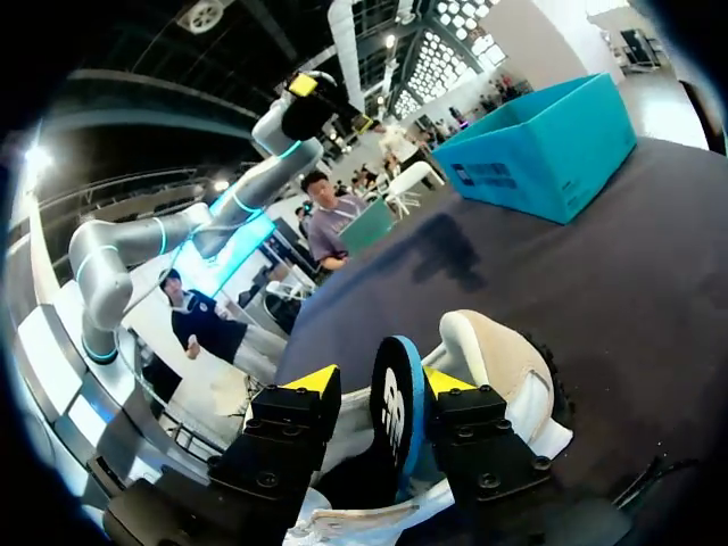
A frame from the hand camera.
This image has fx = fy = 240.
Can you see whether the insole located at (396, 427) or point (330, 328) is farther from the camera? point (330, 328)
Nearer to camera: point (336, 205), or point (454, 306)? point (454, 306)
Say whether point (262, 109) sits closer to the lens than point (352, 123) does. Reply YES or NO. NO
What depth does the camera see point (209, 405) at in cm? Just the number. 186.9
From the camera, how far is point (364, 363) in cm? Just the number. 33.5
Distance of point (330, 328) relative to the insole located at (396, 427) in cm? Just the number. 45.6
